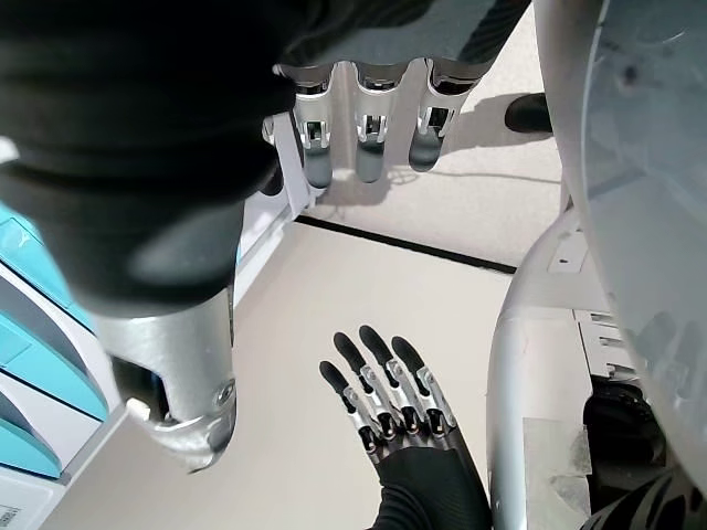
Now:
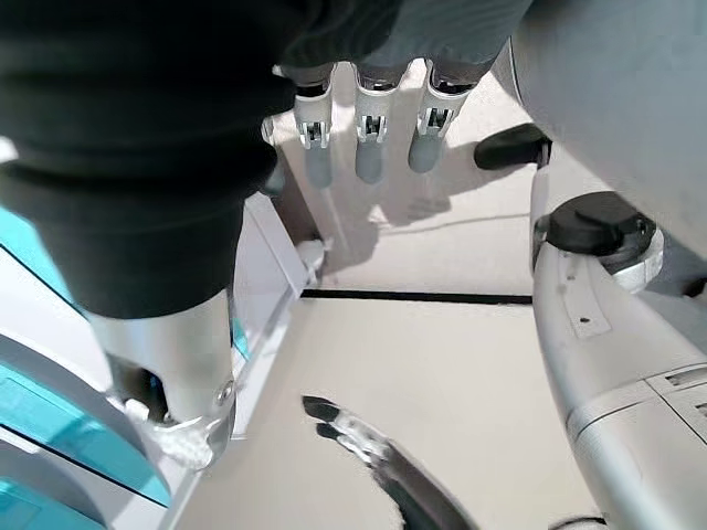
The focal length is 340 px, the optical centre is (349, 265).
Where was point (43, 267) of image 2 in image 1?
hidden
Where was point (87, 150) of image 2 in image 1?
on the gripper
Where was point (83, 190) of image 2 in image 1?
on the gripper
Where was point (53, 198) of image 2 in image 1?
on the gripper
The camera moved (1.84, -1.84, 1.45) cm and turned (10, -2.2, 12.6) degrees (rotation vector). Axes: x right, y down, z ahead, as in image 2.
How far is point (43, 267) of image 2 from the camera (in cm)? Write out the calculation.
Match in image 1: hidden, so can't triangulate
Depth by eye ~ 35.1 cm
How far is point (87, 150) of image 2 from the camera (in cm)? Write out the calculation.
Match in image 1: it moves with the camera, so can't triangulate
Depth by eye ~ 4.4 cm
